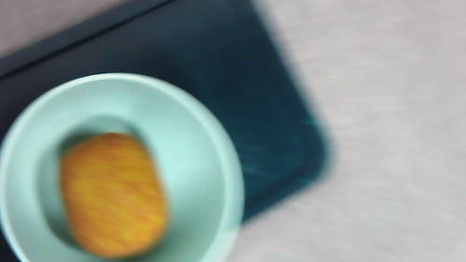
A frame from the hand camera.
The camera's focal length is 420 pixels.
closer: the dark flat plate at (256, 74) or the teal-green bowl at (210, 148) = The teal-green bowl.
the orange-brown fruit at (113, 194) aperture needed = 5.3 cm.
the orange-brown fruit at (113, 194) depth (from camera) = 22.6 cm.
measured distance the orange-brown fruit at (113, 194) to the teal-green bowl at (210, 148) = 5.9 cm.
